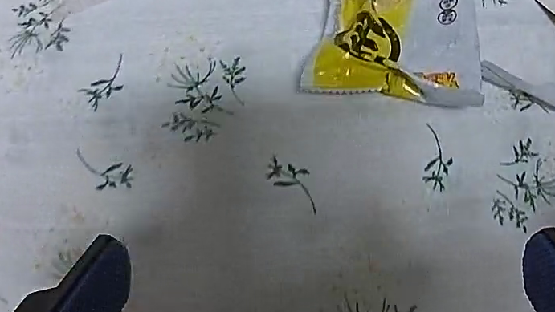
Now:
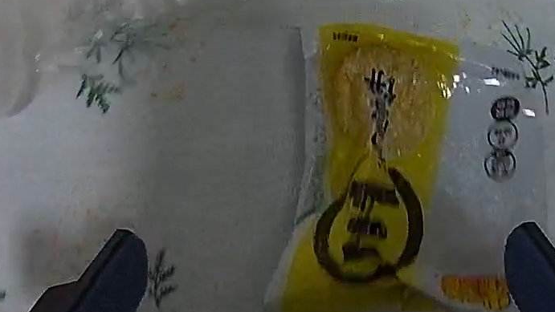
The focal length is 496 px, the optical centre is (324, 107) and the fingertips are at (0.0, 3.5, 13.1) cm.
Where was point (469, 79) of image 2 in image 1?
out of view
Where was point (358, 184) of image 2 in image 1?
[360, 19]
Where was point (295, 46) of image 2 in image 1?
out of view
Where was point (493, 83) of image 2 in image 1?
out of view
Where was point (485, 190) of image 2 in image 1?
[438, 30]
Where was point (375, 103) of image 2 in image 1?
out of view
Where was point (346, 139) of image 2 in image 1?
[353, 2]
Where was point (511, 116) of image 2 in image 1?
out of view
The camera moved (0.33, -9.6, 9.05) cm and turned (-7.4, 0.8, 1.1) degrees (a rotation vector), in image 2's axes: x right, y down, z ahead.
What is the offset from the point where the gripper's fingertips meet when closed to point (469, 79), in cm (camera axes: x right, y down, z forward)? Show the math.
Same point in image 1: out of view, so can't triangulate
Depth by eye ≈ 15.7 cm
Right of the camera = (x − centre x) × depth / focal length = (469 − 324) × 15.7 / 496 = 4.6 cm
Down from the camera = (y − centre y) × depth / focal length = (79 − 107) × 15.7 / 496 = -0.9 cm
Offset = (right, down, depth) − fingertips = (4.6, -0.9, 15.7) − (0.0, 3.5, 13.1) = (4.6, -4.4, 2.6) cm
Between the fingers? no
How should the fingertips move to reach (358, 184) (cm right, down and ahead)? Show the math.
Same point in image 1: (360, 19)
Lens distortion: small
Without the rotation = (360, 19) rotated by (7.4, -0.8, -1.1) degrees = (352, -50)
Parallax in y = -50 − 184 = -234 px
Pixels from centre = -50 − 107 = -157 px
Depth = (focal length × move down − pixels from centre × move ahead) / parallax = (496 × (-9.6) − (-157) × 9.05) / (-234) = (-4761.6 − (-1420.85)) / (-234) = -3340.75 / (-234) = 14.3 cm
Right of the camera = (x − centre x) × depth / focal length = (358 − 324) × 14.3 / 496 = 1.0 cm
Down from the camera = (y − centre y) × depth / focal length = (184 − 107) × 14.3 / 496 = 2.2 cm
Offset = (right, down, depth) − fingertips = (1.0, 2.2, 14.3) − (0.0, 3.5, 13.1) = (1.0, -1.3, 1.2) cm
Between the fingers? no
